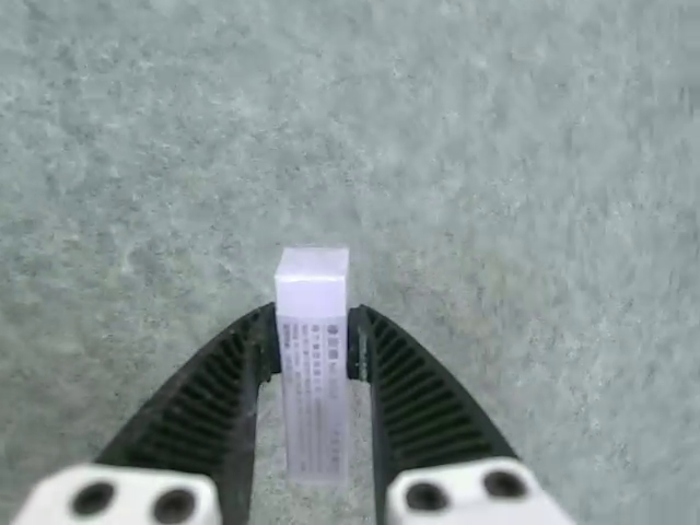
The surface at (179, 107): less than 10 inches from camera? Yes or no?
yes
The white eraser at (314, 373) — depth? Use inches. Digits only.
5.3
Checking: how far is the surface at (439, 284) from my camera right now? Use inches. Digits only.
8.1
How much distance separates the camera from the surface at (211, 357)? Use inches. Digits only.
4.5
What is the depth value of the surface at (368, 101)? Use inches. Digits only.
6.9
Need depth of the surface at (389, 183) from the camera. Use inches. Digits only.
7.3
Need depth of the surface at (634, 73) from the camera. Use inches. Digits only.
7.9
